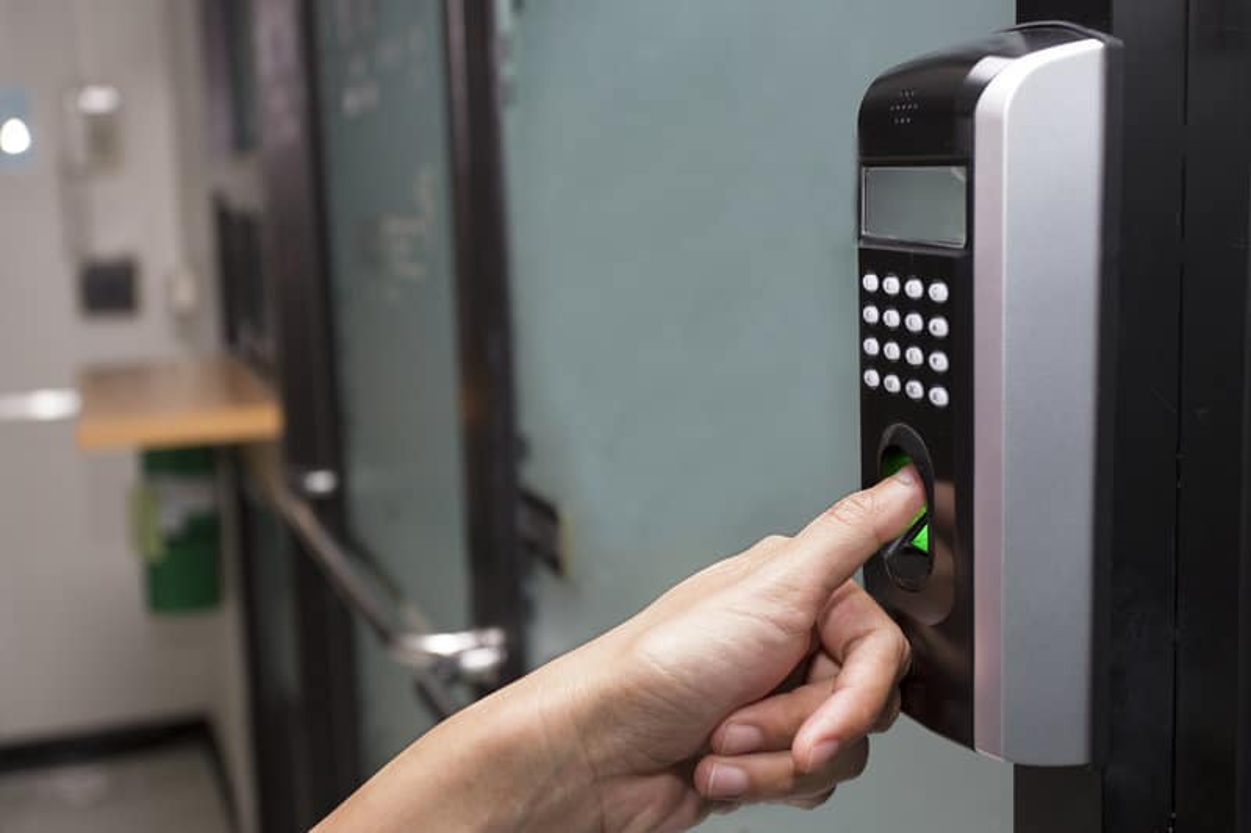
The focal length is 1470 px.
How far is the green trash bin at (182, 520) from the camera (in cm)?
304.7
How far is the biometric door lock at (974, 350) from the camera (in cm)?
46.5
